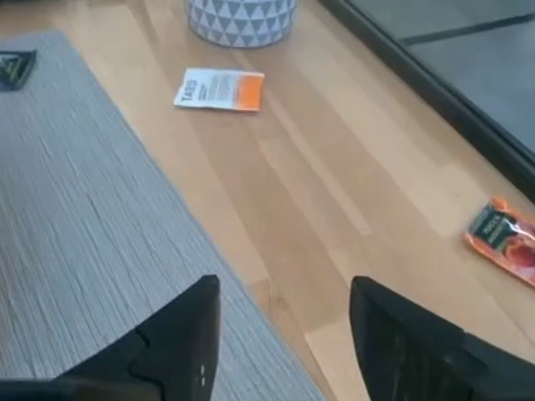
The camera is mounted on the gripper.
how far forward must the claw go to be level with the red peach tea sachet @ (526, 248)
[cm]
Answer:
20.6 centimetres
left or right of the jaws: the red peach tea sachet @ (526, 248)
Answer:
Right
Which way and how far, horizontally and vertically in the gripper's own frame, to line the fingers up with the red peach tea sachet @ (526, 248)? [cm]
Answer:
Right by 20.6 centimetres; down by 6.9 centimetres
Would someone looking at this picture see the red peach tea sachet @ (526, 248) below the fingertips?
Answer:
No
